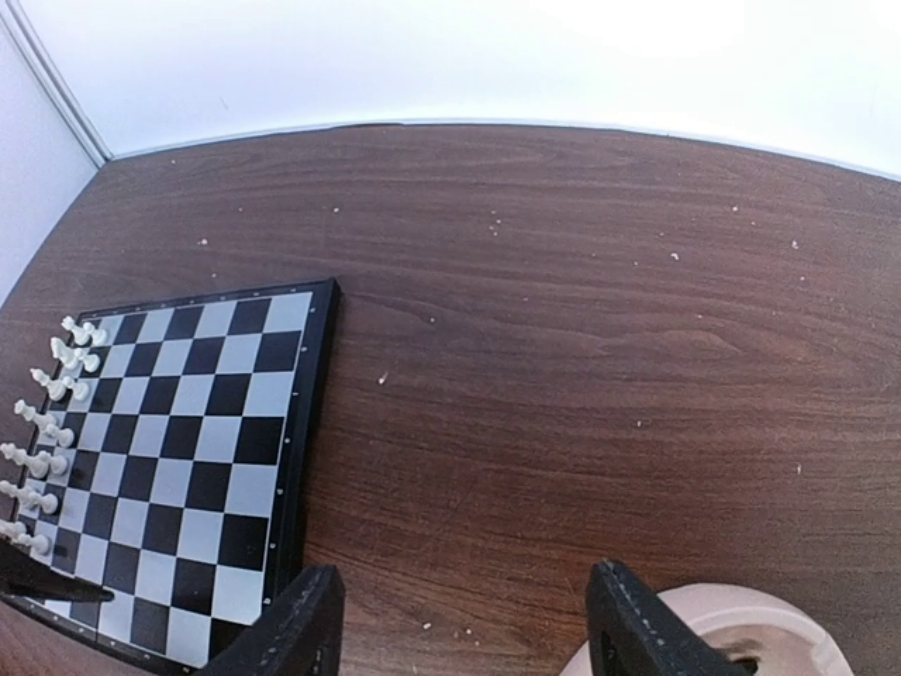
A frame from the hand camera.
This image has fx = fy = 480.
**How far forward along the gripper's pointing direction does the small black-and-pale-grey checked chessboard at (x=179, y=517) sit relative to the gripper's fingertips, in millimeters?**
Around 117 millimeters to go.

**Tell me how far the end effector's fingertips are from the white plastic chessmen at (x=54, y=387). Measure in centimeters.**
It measures 40.7 centimeters.

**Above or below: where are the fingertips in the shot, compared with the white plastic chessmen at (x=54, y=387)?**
In the shot, the fingertips are below the white plastic chessmen at (x=54, y=387).

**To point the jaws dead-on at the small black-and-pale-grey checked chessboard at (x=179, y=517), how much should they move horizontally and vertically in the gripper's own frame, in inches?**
It's 6.8 inches to the left and 4.5 inches down in the gripper's frame.

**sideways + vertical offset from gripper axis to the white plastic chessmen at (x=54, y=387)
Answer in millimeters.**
In gripper coordinates, pointing the fingers straight at the white plastic chessmen at (x=54, y=387) calls for a shift of 347 millimeters to the left and 77 millimeters down.

